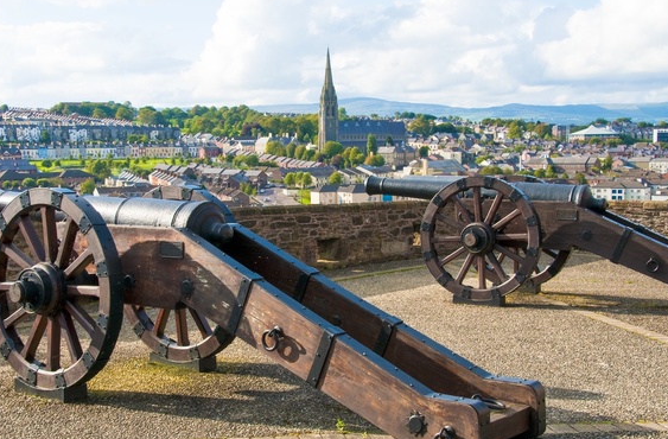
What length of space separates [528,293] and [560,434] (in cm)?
486

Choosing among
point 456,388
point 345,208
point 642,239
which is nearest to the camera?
point 456,388

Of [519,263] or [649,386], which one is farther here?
[519,263]

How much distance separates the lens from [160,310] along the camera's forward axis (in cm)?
603

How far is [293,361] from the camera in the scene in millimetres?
4521

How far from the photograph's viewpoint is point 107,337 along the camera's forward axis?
4.83m

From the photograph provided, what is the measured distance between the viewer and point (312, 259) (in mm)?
10869

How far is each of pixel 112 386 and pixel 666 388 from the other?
358 cm

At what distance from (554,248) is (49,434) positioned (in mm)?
5861

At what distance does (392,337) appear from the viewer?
4861mm

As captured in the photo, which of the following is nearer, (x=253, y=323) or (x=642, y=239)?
(x=253, y=323)

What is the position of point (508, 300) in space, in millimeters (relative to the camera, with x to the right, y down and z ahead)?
(1840, 858, 9024)

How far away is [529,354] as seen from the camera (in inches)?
257

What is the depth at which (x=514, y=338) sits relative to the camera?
7.11 meters

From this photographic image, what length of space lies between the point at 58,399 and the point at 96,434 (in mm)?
681

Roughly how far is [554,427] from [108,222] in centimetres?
290

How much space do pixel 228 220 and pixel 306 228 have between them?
5.11 m

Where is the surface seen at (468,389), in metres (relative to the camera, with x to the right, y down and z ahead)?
(0.72, 0.91, 4.58)

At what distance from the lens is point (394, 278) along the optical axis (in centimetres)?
1038

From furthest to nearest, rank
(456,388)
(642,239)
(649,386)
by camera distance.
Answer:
(642,239), (649,386), (456,388)

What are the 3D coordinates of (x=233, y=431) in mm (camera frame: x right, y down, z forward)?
(-544, 1143, 4564)

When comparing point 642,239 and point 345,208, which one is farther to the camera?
point 345,208

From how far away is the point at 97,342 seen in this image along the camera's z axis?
15.9 ft
